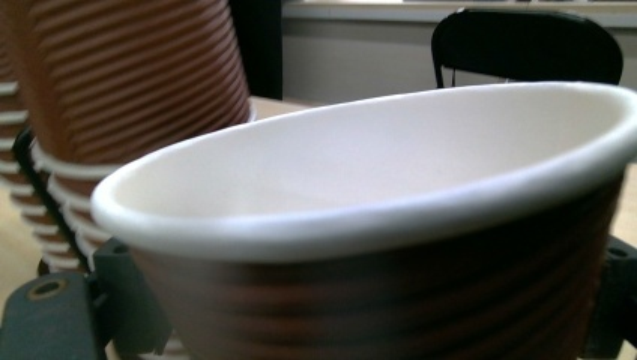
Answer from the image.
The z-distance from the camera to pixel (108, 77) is 10.2 centimeters.
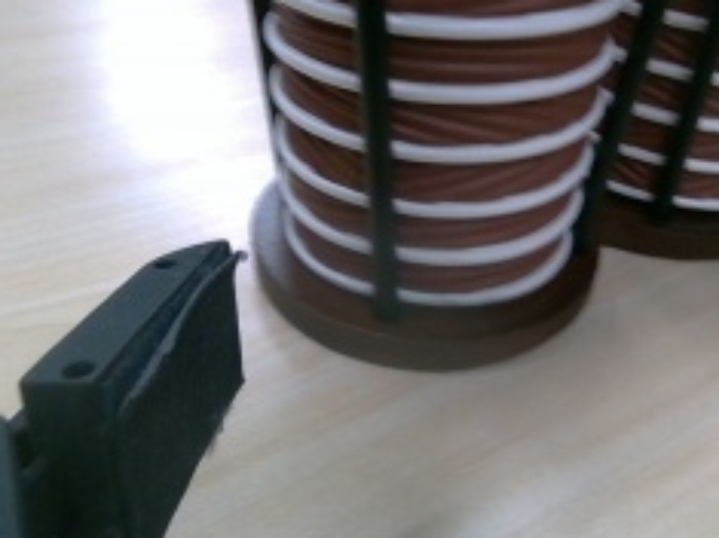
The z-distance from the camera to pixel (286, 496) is 14.5 centimeters.
